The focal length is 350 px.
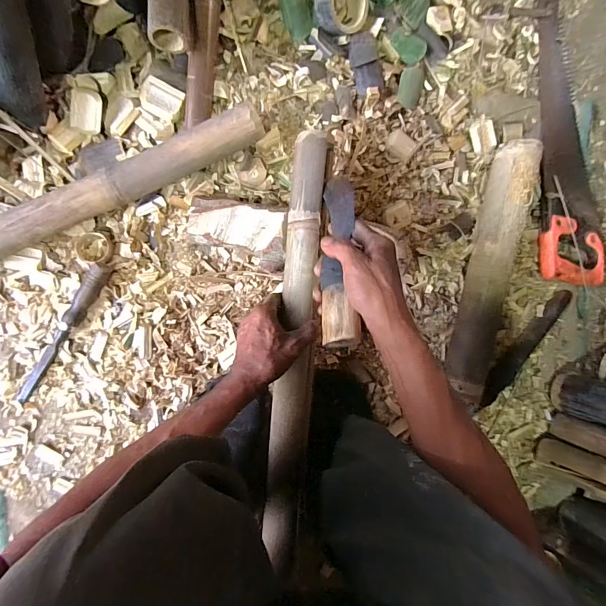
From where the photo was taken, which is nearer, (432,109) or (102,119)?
(102,119)

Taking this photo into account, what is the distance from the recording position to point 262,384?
1.381ft

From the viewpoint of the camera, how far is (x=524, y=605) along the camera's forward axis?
18.1 cm

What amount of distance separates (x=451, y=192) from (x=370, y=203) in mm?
140

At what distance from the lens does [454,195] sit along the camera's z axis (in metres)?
0.59

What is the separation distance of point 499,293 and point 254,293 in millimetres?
374

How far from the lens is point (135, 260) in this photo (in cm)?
52.4

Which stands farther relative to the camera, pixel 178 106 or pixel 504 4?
pixel 504 4

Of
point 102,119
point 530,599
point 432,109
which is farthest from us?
point 432,109

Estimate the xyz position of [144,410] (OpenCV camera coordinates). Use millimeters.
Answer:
(-241, 164, 537)

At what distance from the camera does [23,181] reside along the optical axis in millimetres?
507

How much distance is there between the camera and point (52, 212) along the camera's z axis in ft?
1.55

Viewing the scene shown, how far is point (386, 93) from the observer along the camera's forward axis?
564mm

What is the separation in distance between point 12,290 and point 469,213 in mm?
716

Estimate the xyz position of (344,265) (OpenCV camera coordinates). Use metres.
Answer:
(0.043, -0.040, 0.371)

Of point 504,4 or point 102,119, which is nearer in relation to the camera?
point 102,119

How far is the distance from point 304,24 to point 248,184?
0.852 ft

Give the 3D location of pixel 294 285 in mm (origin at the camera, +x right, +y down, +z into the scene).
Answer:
(-12, -25, 484)

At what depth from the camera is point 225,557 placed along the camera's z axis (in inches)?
9.10

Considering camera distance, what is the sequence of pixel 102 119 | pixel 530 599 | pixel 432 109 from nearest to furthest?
1. pixel 530 599
2. pixel 102 119
3. pixel 432 109

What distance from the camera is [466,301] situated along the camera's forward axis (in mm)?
552

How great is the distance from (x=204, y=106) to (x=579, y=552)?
89.8cm

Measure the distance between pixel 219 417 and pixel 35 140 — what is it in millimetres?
448
